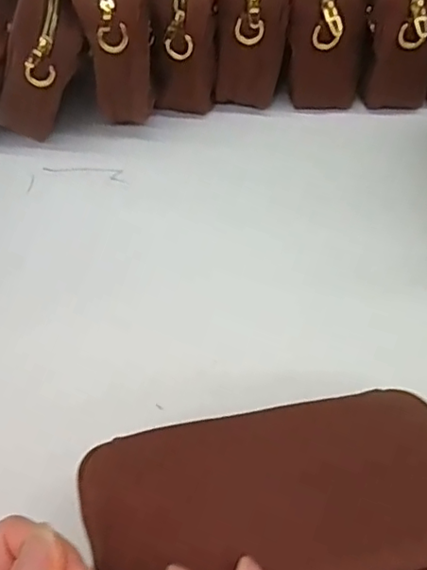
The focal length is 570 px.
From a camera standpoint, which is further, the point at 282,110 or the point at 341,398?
the point at 282,110

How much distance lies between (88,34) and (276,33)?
161 mm

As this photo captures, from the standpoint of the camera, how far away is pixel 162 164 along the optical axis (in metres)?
0.54

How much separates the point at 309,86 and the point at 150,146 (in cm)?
16.2

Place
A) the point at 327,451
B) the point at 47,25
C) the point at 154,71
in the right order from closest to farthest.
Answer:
the point at 327,451, the point at 47,25, the point at 154,71

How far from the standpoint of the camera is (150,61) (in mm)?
533

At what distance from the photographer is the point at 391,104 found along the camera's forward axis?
0.58 meters

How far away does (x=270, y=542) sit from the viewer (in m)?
0.23

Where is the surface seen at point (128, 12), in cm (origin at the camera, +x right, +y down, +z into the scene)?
(-7.0, -21.6, 48.2)

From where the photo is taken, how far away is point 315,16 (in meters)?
0.52

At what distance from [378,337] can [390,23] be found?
274 millimetres

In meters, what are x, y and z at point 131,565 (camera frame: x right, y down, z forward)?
(-0.033, 0.114, 0.219)

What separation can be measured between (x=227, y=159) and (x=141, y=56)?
0.12 metres

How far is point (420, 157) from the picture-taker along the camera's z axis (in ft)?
1.79

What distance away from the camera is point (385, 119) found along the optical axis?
58.2 cm

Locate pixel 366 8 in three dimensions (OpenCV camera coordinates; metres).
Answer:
(0.128, -0.233, 0.525)

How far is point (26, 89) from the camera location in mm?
501

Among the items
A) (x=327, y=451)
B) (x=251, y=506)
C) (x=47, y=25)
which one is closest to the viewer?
(x=251, y=506)

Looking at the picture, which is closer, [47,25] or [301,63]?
[47,25]

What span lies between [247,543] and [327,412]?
0.09m

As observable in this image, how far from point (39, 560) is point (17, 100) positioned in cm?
42.6

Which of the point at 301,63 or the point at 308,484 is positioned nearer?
the point at 308,484

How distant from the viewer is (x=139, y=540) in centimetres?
22.7
